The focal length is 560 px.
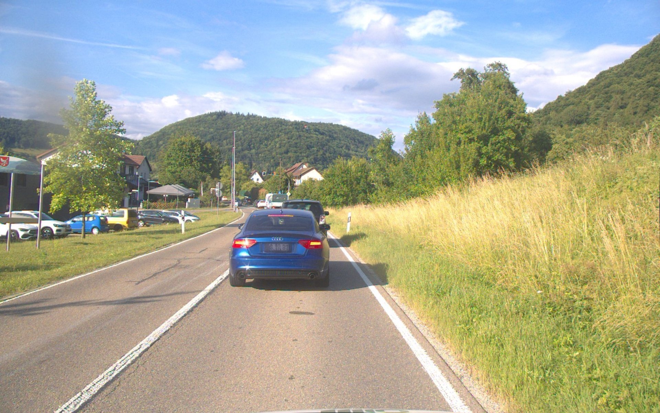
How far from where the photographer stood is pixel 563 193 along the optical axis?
14484mm

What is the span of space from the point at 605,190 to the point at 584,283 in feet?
20.6

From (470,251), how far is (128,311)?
696 cm

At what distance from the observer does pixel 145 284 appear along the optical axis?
1029 cm

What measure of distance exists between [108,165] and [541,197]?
22876 millimetres

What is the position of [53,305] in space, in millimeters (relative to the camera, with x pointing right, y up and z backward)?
(-4106, -1425, -8088)

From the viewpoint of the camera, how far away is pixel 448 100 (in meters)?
40.1

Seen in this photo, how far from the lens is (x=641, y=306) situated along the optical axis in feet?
17.8

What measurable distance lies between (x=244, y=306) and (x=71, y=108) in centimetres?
2494

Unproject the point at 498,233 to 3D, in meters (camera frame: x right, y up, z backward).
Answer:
(3.33, -0.58, -11.36)

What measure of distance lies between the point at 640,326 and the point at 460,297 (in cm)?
236

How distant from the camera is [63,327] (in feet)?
22.2

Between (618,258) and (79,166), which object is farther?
(79,166)

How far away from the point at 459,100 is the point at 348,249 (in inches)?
989

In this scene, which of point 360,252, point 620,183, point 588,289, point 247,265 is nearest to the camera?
point 588,289

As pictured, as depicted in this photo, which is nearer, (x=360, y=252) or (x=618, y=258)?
(x=618, y=258)

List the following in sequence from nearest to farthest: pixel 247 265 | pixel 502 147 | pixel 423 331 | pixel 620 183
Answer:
pixel 423 331
pixel 247 265
pixel 620 183
pixel 502 147

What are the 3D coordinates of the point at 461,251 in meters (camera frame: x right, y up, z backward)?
(2.79, -1.01, -12.23)

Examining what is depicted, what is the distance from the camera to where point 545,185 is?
50.5 feet

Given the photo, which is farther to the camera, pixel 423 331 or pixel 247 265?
pixel 247 265

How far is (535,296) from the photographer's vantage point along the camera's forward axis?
313 inches

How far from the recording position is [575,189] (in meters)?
14.2

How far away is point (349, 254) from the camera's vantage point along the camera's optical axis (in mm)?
16855
